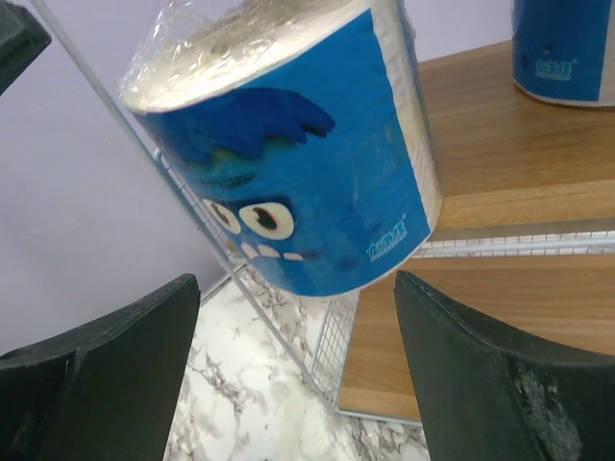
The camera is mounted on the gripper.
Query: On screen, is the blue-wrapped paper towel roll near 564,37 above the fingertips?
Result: Yes.
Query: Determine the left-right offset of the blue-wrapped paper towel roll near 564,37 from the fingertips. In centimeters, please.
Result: 12.9 cm to the right or so.
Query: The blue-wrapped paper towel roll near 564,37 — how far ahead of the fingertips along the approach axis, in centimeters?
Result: Estimated 10.4 cm.
